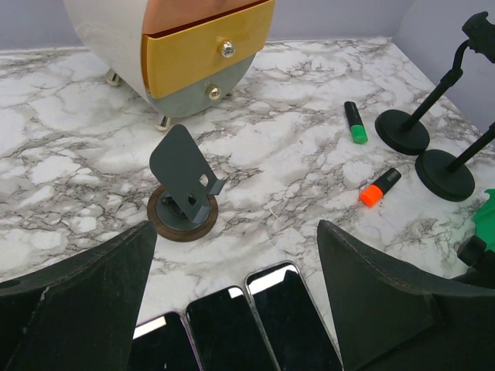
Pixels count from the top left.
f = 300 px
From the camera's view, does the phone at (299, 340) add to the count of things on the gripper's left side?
no
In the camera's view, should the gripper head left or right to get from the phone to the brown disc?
left
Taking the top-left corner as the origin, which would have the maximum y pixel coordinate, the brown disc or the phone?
the phone
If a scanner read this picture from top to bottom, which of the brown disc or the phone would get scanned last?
the phone
